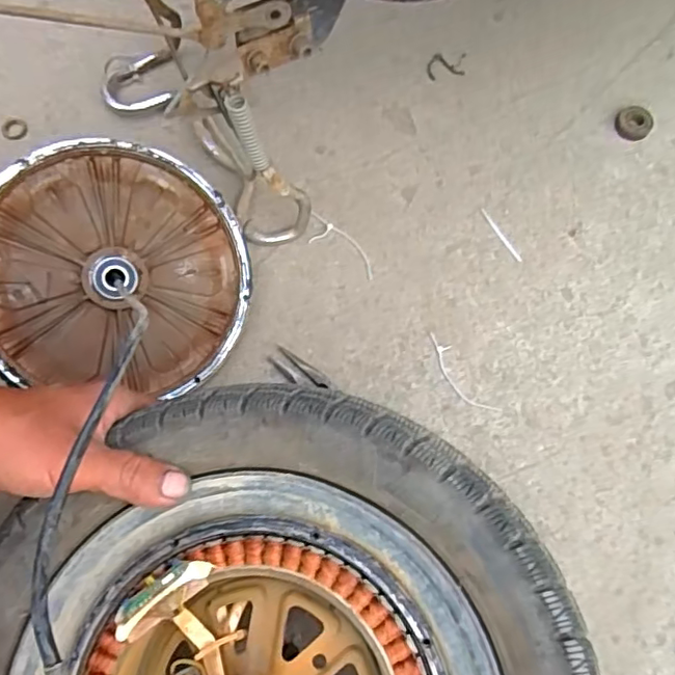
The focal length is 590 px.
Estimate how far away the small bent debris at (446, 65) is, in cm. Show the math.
Endpoints: (426, 72), (465, 72)
Actual span ≈ 4.1 cm
Apparent span = 465 − 426 = 39 px
Distance = focal length × actual span / apparent span = 590 × 4.1 / 39 = 62.0 cm
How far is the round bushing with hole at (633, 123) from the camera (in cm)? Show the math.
Endpoints: (613, 123), (654, 123)
Actual span ≈ 4.0 cm
Apparent span = 654 − 613 = 41 px
Distance = focal length × actual span / apparent span = 590 × 4.0 / 41 = 57.6 cm
